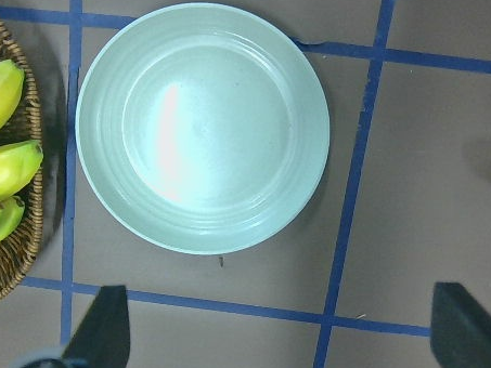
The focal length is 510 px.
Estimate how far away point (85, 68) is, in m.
0.41
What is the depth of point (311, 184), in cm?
40.2
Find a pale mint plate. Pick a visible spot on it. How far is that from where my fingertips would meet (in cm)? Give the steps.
Where the fingertips would meet: at (279, 295), depth ≈ 15.9 cm
Pale mint plate: at (204, 126), depth ≈ 41.1 cm
Ahead = object depth - fingertip depth = 41.1 - 15.9 = 25.2 cm
Right of the fingertips ≈ -4.2 cm
Down from the fingertips ≈ -7.6 cm
Straight-line distance = √(ahead² + right² + down²) = √(25.2² + (-4.2)² + (-7.6)²) = 26.7 cm
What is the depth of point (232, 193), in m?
0.42
